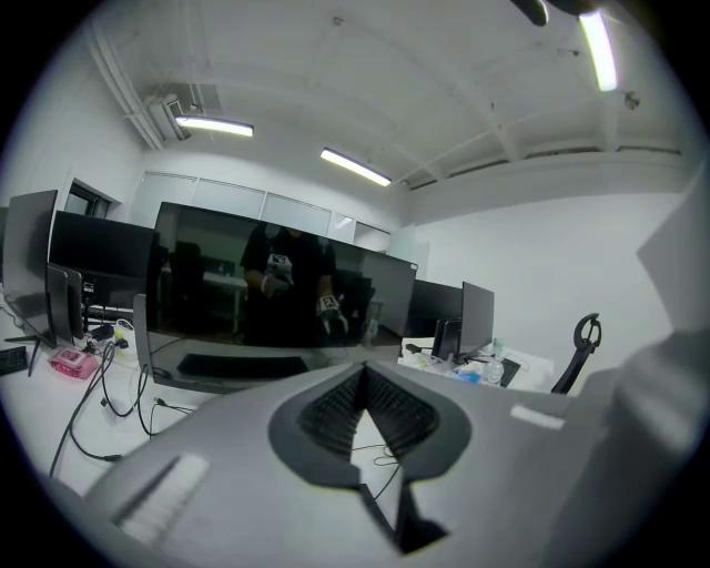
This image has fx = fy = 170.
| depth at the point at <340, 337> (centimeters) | 37.6 |
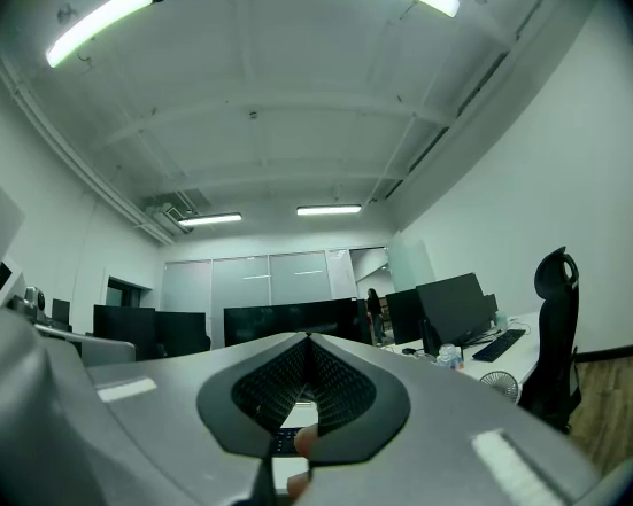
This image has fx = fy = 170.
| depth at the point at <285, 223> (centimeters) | 359.0 |
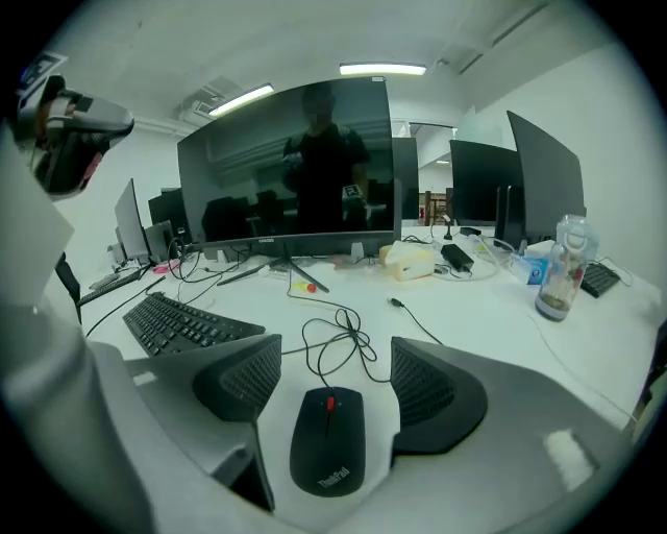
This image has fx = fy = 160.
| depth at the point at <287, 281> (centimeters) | 38.9 |
